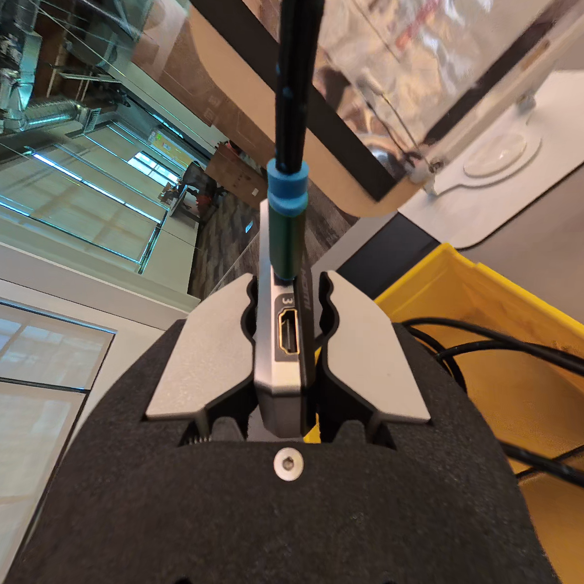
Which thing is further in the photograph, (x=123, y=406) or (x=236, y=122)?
(x=236, y=122)

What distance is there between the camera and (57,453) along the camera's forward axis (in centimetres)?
187.3

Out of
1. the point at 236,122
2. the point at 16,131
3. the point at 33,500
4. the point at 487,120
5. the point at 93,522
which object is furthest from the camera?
the point at 16,131

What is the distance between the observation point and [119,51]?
4.624m

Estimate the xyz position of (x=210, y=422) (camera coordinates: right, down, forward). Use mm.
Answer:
(-21, 34, 64)

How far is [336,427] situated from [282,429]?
0.162 m

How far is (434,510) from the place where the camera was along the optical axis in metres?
0.044

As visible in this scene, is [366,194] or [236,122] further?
[236,122]

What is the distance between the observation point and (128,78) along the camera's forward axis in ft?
14.851

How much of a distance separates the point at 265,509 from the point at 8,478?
2778 mm

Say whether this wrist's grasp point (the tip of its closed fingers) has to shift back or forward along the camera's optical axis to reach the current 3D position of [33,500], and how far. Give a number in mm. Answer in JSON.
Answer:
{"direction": "forward", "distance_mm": 1516}

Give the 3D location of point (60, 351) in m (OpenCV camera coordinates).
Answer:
(-2.214, 0.570, 2.348)

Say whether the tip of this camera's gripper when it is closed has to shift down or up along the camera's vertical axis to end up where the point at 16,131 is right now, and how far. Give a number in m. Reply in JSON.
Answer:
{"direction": "up", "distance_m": 2.004}

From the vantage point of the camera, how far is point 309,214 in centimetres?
213.2

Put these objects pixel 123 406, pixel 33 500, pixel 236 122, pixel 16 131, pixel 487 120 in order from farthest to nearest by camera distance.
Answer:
1. pixel 16 131
2. pixel 236 122
3. pixel 33 500
4. pixel 487 120
5. pixel 123 406

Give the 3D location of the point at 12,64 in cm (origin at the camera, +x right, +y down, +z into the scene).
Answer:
(-297.7, -242.3, 260.8)

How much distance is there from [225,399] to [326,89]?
9.43 inches

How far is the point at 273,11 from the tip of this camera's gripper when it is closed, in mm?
200

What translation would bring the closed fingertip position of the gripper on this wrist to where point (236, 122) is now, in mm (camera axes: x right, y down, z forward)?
(-543, -1666, 2271)

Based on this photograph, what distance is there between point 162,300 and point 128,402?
11.828 feet

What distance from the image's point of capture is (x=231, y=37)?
18.7 centimetres

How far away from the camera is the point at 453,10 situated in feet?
0.571

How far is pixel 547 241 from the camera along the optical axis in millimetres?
243

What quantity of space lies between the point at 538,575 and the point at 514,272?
0.957ft

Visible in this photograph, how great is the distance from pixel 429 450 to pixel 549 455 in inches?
9.05

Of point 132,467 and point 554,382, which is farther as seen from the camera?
point 554,382

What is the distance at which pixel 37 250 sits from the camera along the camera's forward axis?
8.316 feet
